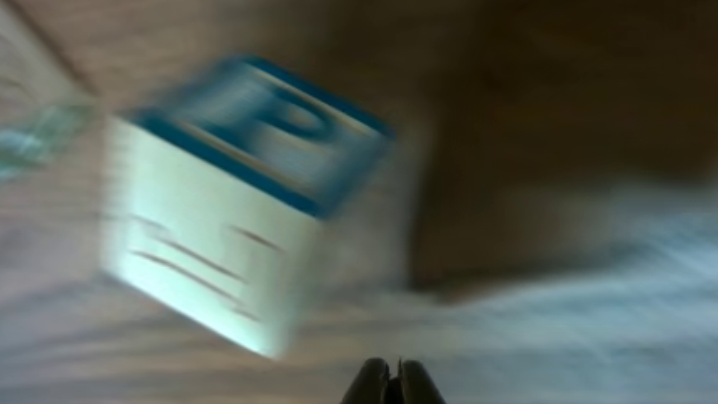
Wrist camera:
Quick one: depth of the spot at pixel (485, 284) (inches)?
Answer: 3.9 inches
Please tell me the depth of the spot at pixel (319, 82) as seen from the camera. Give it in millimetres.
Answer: 91 millimetres
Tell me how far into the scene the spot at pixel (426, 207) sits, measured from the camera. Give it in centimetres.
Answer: 9.6 centimetres
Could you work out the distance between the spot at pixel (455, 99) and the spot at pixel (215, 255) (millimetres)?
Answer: 43 millimetres
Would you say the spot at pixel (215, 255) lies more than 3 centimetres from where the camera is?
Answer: yes
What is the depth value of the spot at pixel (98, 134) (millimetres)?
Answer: 118 millimetres
